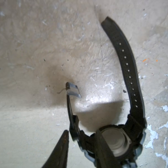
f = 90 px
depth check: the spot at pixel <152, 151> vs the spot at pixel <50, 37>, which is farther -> spot at pixel <152, 151>
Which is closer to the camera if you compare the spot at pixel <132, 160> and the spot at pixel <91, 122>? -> spot at pixel <132, 160>
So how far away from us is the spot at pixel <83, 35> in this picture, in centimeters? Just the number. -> 9.5
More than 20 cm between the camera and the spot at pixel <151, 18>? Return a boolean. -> false
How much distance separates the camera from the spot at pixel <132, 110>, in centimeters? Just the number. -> 11.5
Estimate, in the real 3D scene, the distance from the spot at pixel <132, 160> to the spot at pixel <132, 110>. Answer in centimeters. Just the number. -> 4.7
